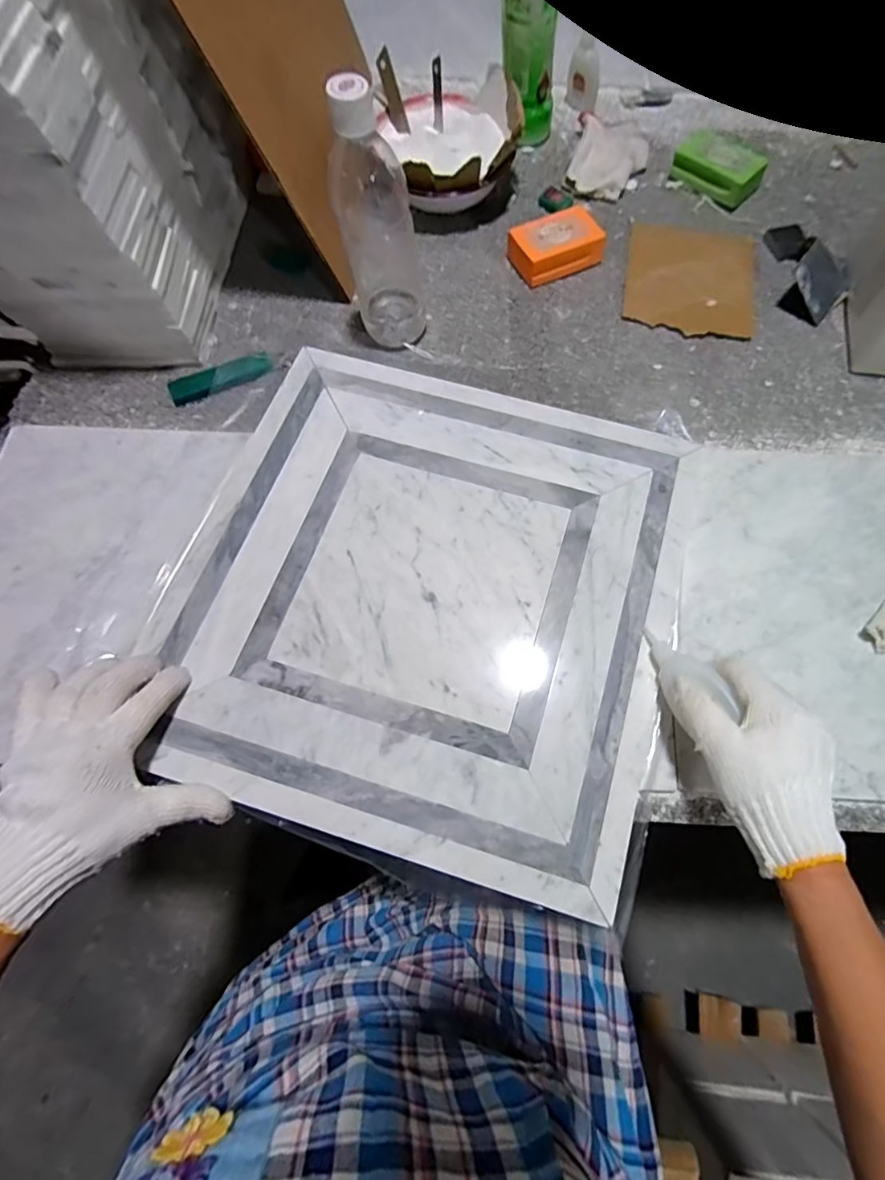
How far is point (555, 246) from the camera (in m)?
0.561
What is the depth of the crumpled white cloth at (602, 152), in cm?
63.2
